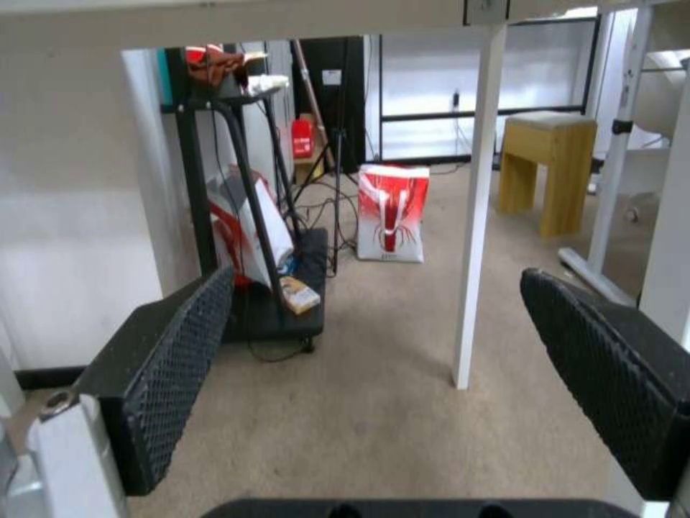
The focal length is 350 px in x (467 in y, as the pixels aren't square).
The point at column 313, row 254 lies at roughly 1414 millimeters from the camera.
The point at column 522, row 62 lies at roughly 2774 millimeters from the camera.
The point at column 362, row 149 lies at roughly 2833 millimeters from the camera.
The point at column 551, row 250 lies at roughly 1565 millimeters from the camera.
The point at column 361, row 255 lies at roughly 1566 millimeters from the camera.
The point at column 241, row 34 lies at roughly 641 millimeters from the camera.
